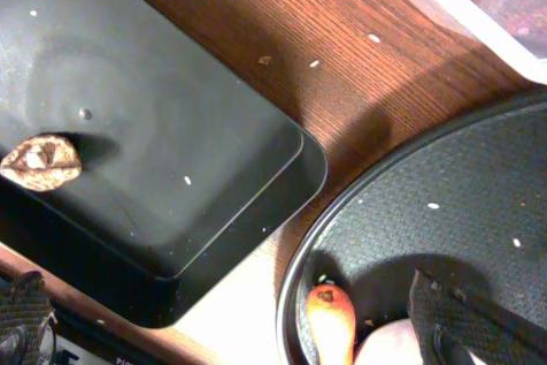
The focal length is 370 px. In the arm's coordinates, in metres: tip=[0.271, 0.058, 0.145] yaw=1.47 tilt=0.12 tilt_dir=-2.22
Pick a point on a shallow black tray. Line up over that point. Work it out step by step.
Shallow black tray: pixel (30, 42)
Going straight down, the gripper lands at: (254, 119)
Gap right in the image ≈ -0.139 m
Gap up in the image ≈ 0.044 m
Image right, in the arm's axes = (cos(yaw), sin(yaw)) = (cos(1.47), sin(1.47)) = (0.101, 0.995)
Image up, in the arm's axes = (-sin(yaw), cos(yaw)) = (-0.995, 0.101)
Move = gap right × image right + gap up × image up = -0.139 × (0.101, 0.995) + 0.044 × (-0.995, 0.101) = (-0.058, -0.134) m
New position = tip + move = (0.271, 0.058) + (-0.058, -0.134) = (0.213, -0.076) m
Distance to move = √((-0.058)² + (-0.134)²) = 0.146 m
Lined up already (within 0.02 m)? 0.146 ≥ 0.02, so no
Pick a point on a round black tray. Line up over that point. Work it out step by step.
Round black tray: pixel (472, 207)
Going straight down, the gripper lands at: (254, 119)
Gap right in the image ≈ 0.147 m
Gap up in the image ≈ -0.055 m
Image right, in the arm's axes = (cos(yaw), sin(yaw)) = (cos(1.47), sin(1.47)) = (0.101, 0.995)
Image up, in the arm's axes = (-sin(yaw), cos(yaw)) = (-0.995, 0.101)
Move = gap right × image right + gap up × image up = 0.147 × (0.101, 0.995) + (-0.055) × (-0.995, 0.101) = (0.070, 0.141) m
New position = tip + move = (0.271, 0.058) + (0.070, 0.141) = (0.341, 0.199) m
Distance to move = √(0.070² + 0.141²) = 0.157 m
Lined up already (within 0.02 m)? 0.157 ≥ 0.02, so no
